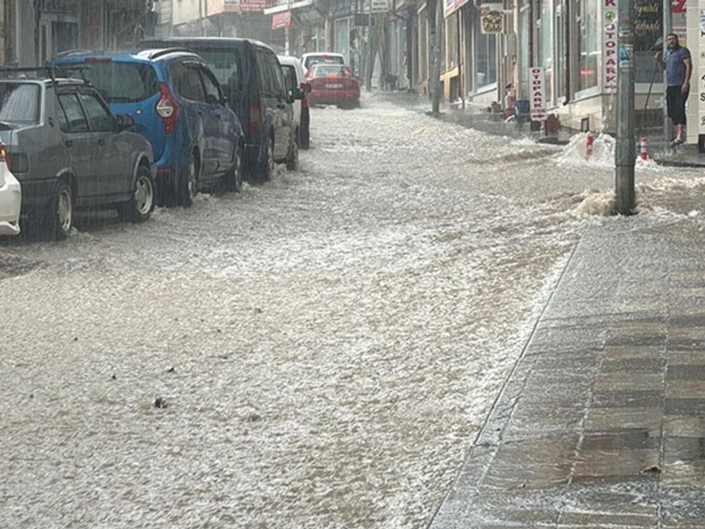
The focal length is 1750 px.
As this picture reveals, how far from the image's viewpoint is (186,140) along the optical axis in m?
18.4

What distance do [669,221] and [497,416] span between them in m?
8.43

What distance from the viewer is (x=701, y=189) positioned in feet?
62.3

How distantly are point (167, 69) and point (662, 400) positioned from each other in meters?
11.7

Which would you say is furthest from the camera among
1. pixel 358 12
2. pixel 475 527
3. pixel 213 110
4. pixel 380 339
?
pixel 358 12

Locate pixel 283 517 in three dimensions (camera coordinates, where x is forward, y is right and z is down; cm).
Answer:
(583, -23, 84)

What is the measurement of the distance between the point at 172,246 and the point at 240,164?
6.47 metres

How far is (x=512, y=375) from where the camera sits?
8.19 m

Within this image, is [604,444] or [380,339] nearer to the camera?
[604,444]

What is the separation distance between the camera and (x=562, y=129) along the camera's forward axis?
3705 centimetres

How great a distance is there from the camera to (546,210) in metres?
17.5

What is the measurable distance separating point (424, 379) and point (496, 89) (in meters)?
43.4

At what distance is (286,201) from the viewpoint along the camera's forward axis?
65.0 ft

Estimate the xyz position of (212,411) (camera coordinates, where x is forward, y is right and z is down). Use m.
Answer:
(7.74, -0.62, 0.65)

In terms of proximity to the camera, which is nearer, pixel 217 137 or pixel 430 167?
pixel 217 137

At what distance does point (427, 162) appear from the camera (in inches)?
1065

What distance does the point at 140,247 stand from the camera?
1479 centimetres

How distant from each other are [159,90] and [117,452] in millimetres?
11562

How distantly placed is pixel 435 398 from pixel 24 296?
4546mm

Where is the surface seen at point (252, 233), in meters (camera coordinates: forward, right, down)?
(16.05, -0.91, -0.29)

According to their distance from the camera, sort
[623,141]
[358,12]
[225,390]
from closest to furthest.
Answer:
[225,390], [623,141], [358,12]

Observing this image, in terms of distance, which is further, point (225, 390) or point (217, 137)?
point (217, 137)

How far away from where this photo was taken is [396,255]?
46.0 feet
